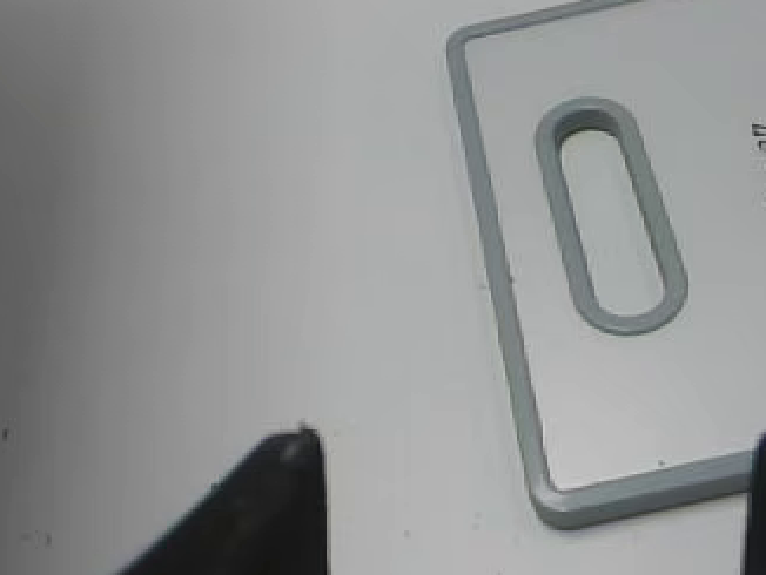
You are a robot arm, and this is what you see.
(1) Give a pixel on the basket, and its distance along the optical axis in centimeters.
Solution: No basket in view, so I can't say.
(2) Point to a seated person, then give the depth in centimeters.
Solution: No seated person in view, so I can't say.
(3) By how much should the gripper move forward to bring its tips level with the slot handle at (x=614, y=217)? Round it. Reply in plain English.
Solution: Close to 28 centimeters.
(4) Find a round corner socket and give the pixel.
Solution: This photo doesn't show any round corner socket.
